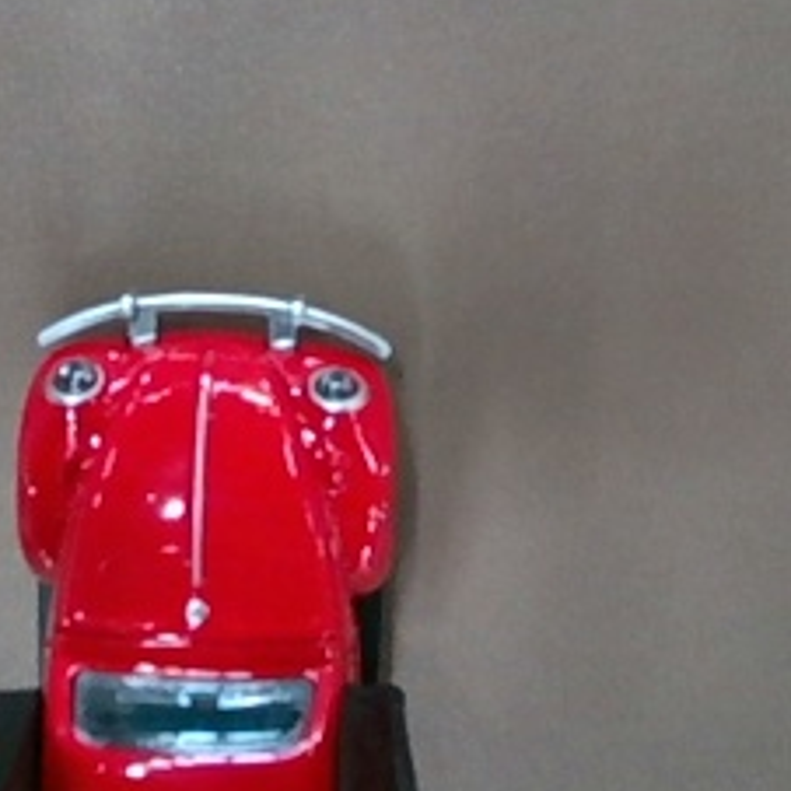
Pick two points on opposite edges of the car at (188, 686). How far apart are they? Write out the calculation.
Actual span ≈ 3.2 cm
Opposite edges: (43, 686), (344, 686)
Apparent span = 344 - 43 = 301 px
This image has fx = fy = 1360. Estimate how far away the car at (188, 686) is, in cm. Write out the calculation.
Distance = focal length · actual span / apparent span = 1360 · 3.2 / 301 = 14.5 cm
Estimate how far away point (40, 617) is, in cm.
16.7
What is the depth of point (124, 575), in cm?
14.7
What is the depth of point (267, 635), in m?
0.146
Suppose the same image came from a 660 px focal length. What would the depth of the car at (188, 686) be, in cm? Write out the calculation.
Distance = focal length · actual span / apparent span = 660 · 3.2 / 301 = 7.0 cm
